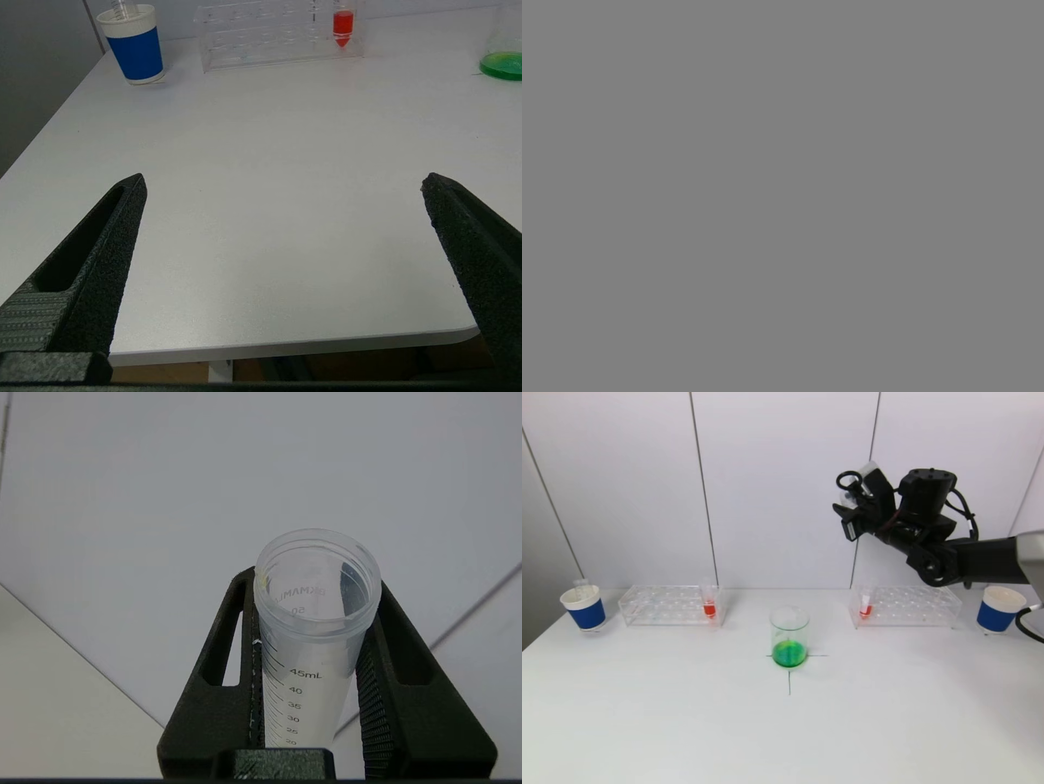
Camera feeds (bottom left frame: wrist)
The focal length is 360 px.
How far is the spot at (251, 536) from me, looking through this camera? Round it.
That's 10 in.
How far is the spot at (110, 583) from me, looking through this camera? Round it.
That's 13 in.
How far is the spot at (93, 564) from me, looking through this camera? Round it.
That's 13 in.
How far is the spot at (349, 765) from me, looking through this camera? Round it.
That's 11 in.
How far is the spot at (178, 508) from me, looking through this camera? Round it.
That's 11 in.
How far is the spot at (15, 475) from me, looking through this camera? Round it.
That's 13 in.
